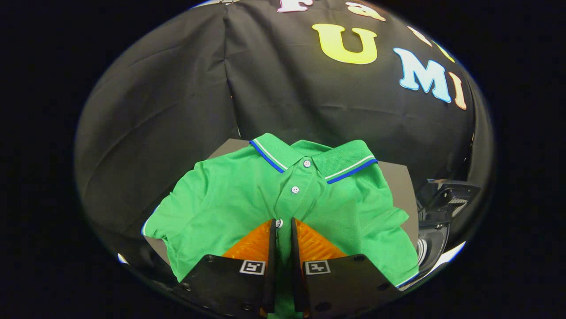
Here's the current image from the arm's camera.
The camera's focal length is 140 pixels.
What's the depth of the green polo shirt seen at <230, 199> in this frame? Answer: The green polo shirt seen at <230, 199> sits 15.9 cm from the camera.
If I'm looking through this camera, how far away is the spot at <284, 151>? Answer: Relative to the camera, the spot at <284, 151> sits at a depth of 19.6 cm.
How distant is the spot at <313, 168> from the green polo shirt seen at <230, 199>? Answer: The straight-line distance between the green polo shirt seen at <230, 199> and the spot at <313, 168> is 11.5 cm.
